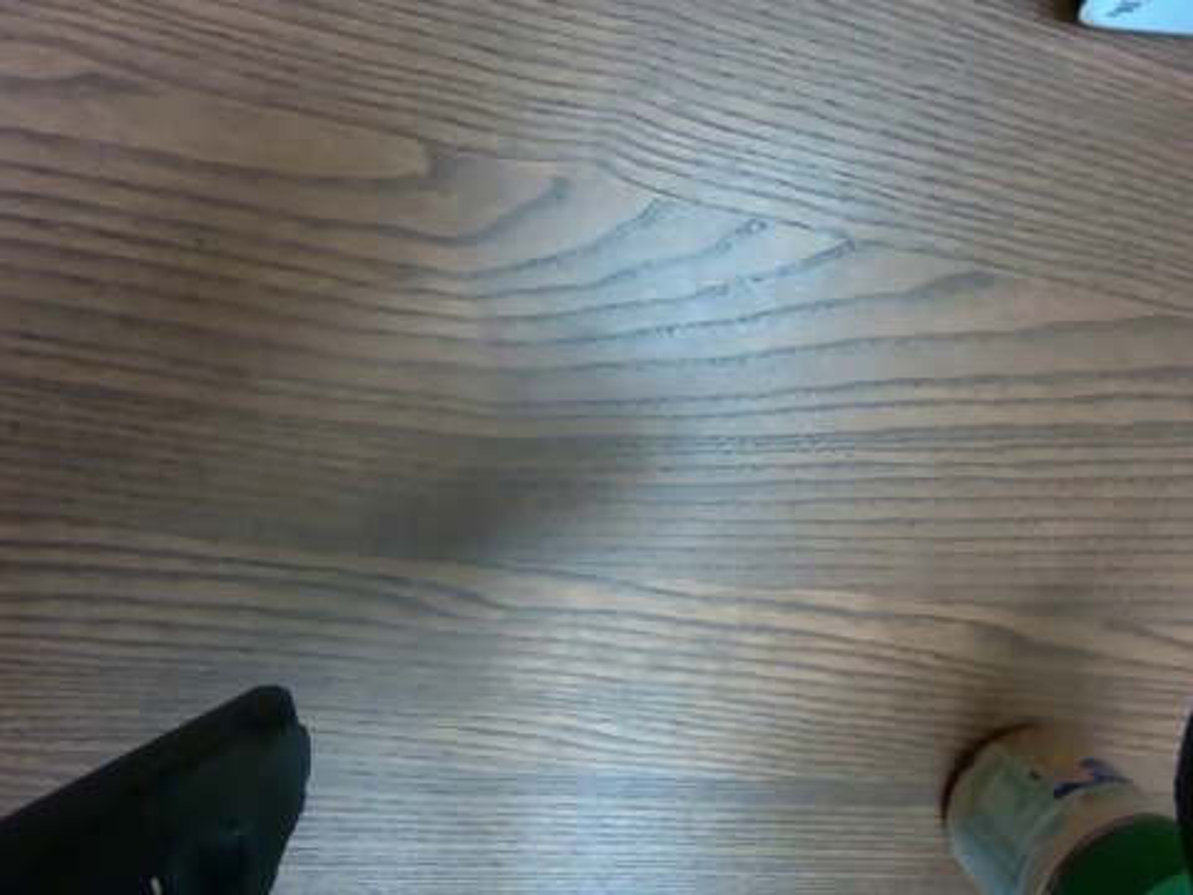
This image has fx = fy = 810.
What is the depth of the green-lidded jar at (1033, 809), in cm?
27.5
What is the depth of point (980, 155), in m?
0.27
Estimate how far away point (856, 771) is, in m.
0.30
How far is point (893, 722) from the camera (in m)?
0.30
